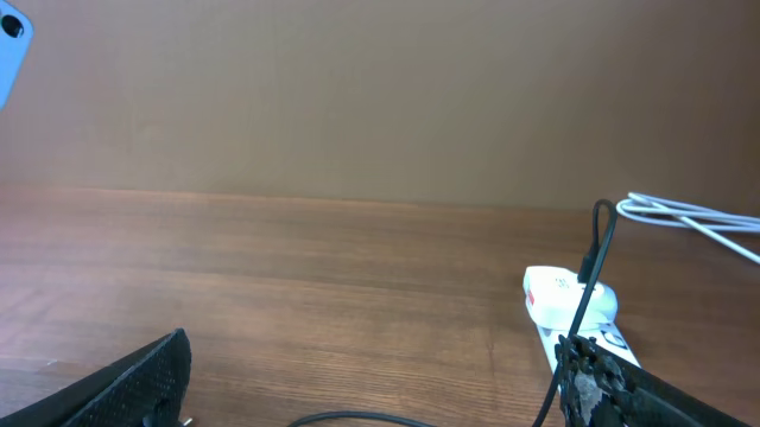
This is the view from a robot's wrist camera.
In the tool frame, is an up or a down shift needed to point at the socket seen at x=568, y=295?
Down.

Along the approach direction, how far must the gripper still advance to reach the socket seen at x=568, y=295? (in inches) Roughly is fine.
8 inches.

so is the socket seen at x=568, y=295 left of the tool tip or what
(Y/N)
N.

